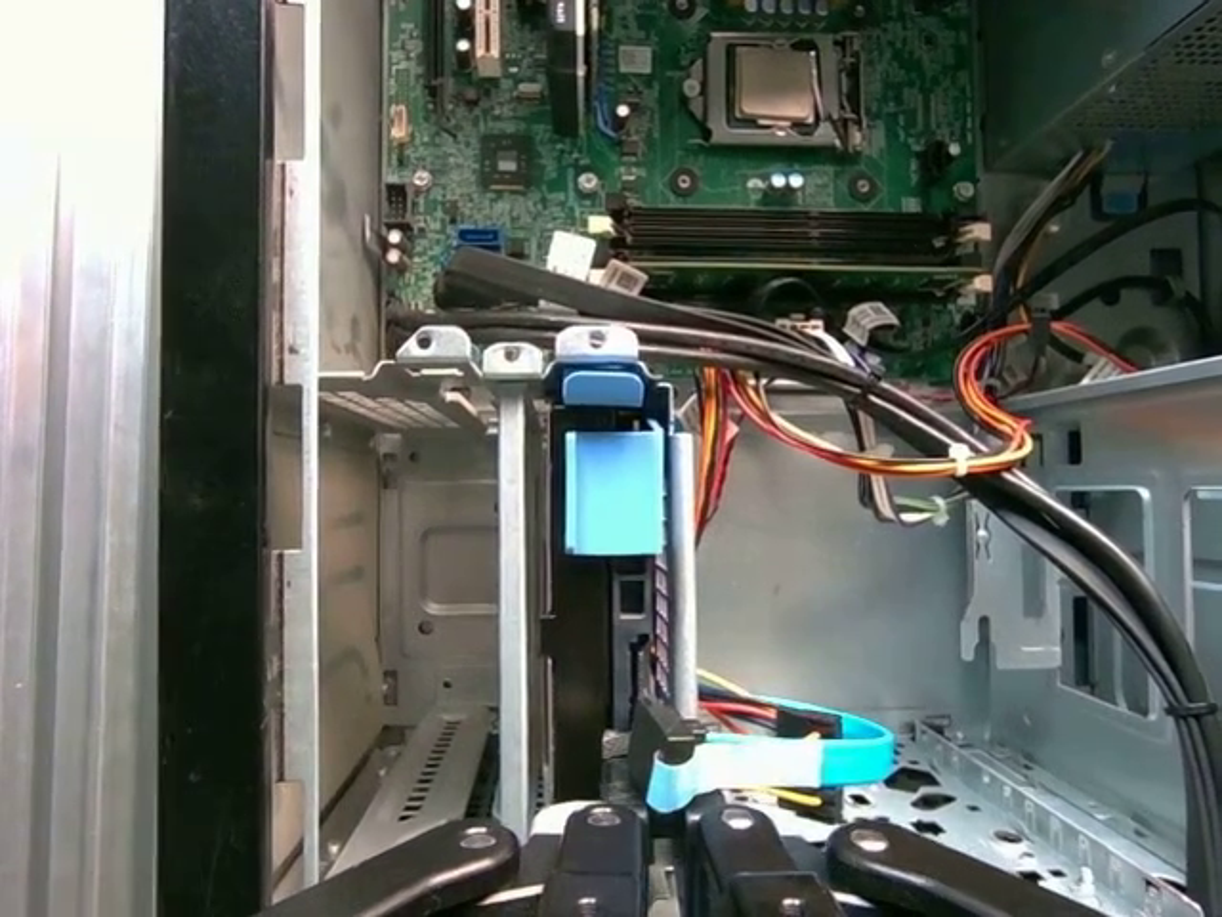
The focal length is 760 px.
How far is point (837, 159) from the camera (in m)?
0.31
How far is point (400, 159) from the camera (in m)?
0.30
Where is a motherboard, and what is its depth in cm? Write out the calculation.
Position in the image: (753, 151)
Opposite edges: (384, 173), (976, 173)
Size in the image = 976 − 384 = 592 px
Actual size ≈ 24.4 cm
Distance from the camera = focal length × actual size / size in the image = 760 × 24.4 / 592 = 31.3 cm
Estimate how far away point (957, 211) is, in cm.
31.1
